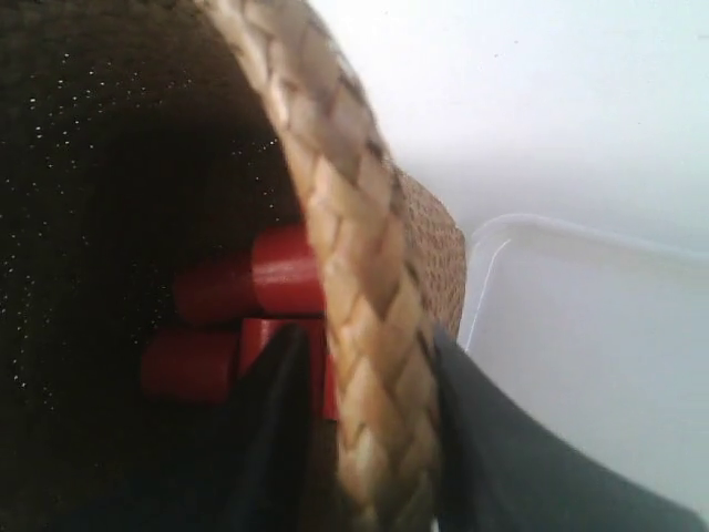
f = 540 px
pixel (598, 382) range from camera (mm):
289
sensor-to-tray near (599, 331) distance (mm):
293
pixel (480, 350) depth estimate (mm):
308
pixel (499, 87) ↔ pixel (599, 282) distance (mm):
128
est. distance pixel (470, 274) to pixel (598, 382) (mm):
87
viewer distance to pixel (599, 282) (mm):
297
